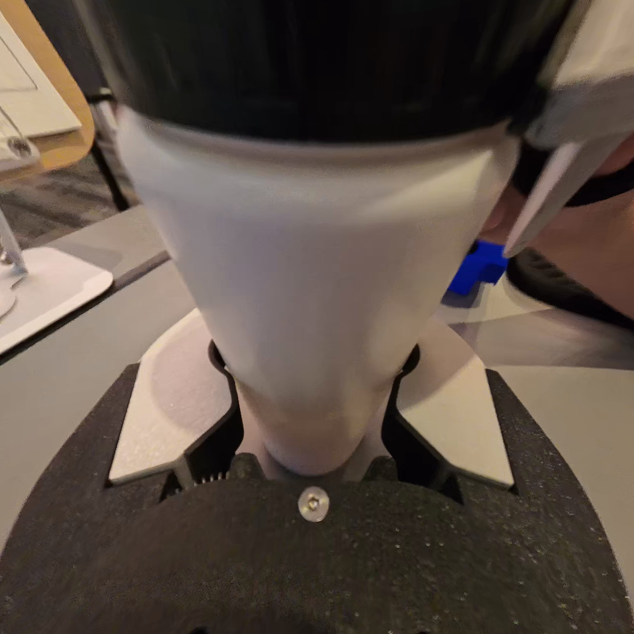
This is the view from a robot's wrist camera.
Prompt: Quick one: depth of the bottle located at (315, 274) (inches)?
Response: 1.8 in

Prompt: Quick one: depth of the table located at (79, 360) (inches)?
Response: 9.1 in

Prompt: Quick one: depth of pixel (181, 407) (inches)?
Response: 2.8 in

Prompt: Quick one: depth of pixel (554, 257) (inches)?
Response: 8.1 in

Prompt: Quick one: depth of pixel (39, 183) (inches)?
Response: 98.7 in

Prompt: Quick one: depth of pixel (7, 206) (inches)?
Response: 84.4 in

